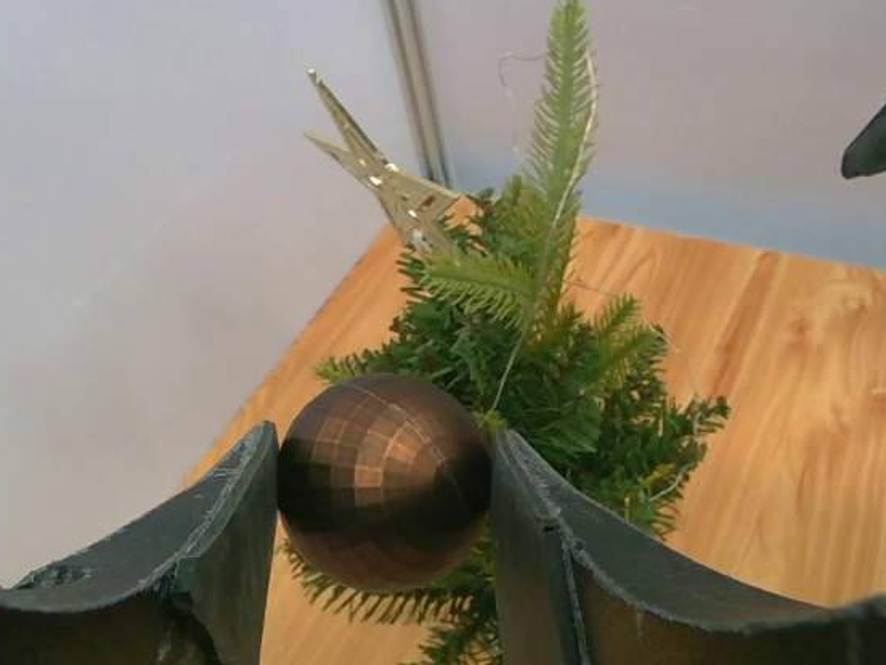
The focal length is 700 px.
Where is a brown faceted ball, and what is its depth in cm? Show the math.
Location: (382, 468)
Opposite edges: (384, 375), (384, 591)
Size in pixels = 591 − 375 = 216 px
Physical size ≈ 4.4 cm
Distance from the camera = focal length × physical size / size in pixels = 700 × 4.4 / 216 = 14.3 cm
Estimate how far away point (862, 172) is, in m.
0.269
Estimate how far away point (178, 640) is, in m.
0.071
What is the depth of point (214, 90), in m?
0.637
